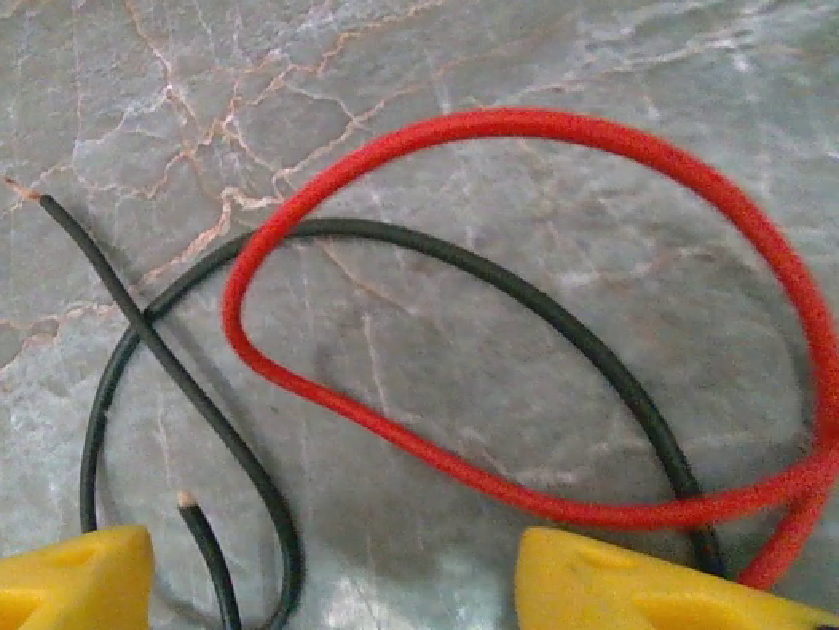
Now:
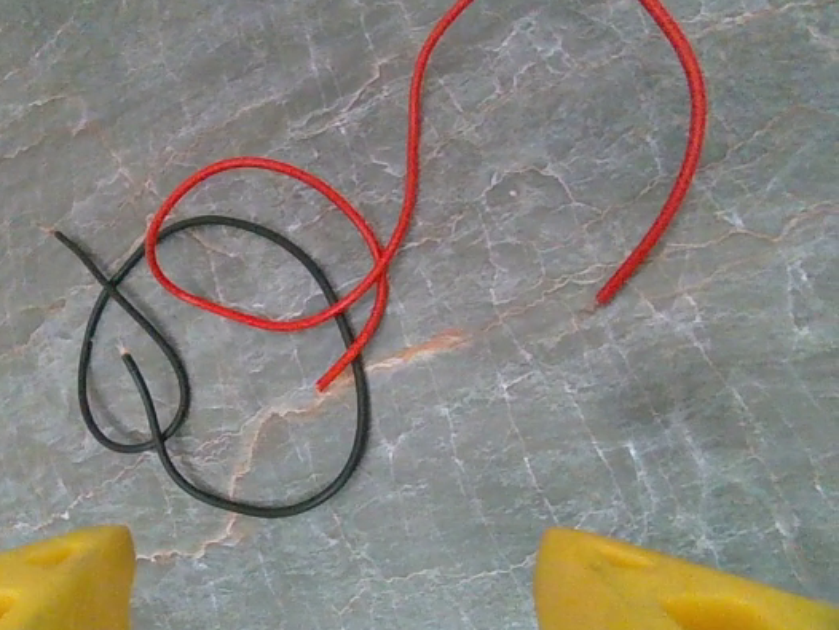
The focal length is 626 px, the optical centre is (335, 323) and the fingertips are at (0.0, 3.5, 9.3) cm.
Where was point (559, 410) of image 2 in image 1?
out of view
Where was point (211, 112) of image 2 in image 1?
out of view
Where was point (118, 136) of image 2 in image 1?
[169, 16]
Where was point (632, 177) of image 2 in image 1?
out of view
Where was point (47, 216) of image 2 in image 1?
[27, 158]
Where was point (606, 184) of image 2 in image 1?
out of view
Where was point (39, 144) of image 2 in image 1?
[14, 16]
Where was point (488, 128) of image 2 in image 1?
out of view
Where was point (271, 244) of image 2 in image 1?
[518, 310]
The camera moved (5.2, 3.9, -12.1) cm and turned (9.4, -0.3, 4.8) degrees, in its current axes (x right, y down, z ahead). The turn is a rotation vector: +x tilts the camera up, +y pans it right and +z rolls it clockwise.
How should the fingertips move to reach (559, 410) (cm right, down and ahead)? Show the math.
In image 1: out of view, so can't triangulate
Estimated depth ≈ 17.0 cm
Right of the camera = (x − centre x) × depth / focal length = (559 − 335) × 17.0 / 626 = 6.1 cm
Down from the camera = (y − centre y) × depth / focal length = (410 − 323) × 17.0 / 626 = 2.4 cm
Offset = (right, down, depth) − fingertips = (6.1, 2.4, 17.0) − (0.0, 3.5, 9.3) = (6.1, -1.1, 7.7) cm
Between the fingers? no
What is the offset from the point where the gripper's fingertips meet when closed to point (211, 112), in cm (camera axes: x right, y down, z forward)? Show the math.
In image 1: out of view, so can't triangulate
Estimated depth ≈ 24.0 cm
Right of the camera = (x − centre x) × depth / focal length = (211 − 335) × 24.0 / 626 = -4.8 cm
Down from the camera = (y − centre y) × depth / focal length = (112 − 323) × 24.0 / 626 = -8.1 cm
Offset = (right, down, depth) − fingertips = (-4.8, -8.1, 24.0) − (0.0, 3.5, 9.3) = (-4.8, -11.6, 14.7) cm
Between the fingers? no
